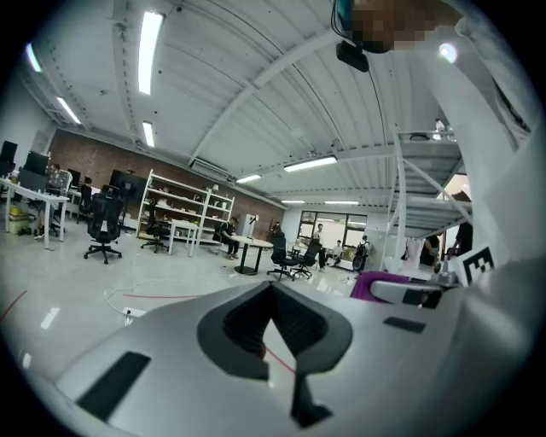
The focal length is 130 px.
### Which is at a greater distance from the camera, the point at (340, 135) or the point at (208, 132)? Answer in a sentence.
Ranking the point at (340, 135) and the point at (208, 132) by depth, the farther comes out as the point at (208, 132).

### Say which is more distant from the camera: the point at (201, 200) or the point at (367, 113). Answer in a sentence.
Between the point at (201, 200) and the point at (367, 113), the more distant from the lens is the point at (201, 200).

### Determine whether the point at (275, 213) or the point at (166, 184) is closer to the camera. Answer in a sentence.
In the comparison between the point at (275, 213) and the point at (166, 184), the closer to the camera is the point at (166, 184).

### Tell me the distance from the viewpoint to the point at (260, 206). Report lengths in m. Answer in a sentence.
Measured from the camera, the point at (260, 206) is 5.85 m away.

